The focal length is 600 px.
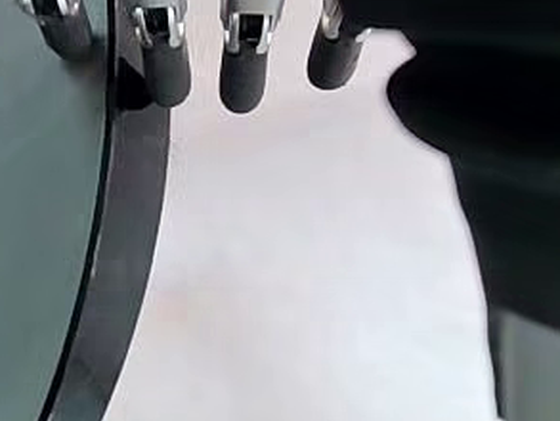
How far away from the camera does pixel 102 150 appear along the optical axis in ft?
0.46

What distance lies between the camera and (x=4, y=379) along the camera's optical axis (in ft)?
0.48

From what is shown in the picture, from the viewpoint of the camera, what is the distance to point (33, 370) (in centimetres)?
14.5

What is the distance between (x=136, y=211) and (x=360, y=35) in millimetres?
68

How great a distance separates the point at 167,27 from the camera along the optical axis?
0.421ft

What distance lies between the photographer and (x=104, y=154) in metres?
0.14

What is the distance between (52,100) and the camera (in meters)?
0.14

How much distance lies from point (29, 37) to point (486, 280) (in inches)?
4.78

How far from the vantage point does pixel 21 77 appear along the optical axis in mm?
147

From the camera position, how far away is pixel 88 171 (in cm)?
14.1

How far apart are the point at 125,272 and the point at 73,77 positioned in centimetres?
5.0

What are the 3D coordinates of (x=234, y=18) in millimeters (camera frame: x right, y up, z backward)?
(-11, 43, -133)

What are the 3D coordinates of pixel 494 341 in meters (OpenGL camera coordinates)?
(0.035, -0.021, -0.104)

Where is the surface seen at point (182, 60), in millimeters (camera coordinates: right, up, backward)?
(-23, 36, -140)

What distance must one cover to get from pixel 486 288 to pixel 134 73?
0.304 ft

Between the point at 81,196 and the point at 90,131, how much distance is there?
0.02 metres

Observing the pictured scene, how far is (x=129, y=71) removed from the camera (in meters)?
0.14

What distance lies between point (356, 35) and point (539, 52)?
2.82 inches
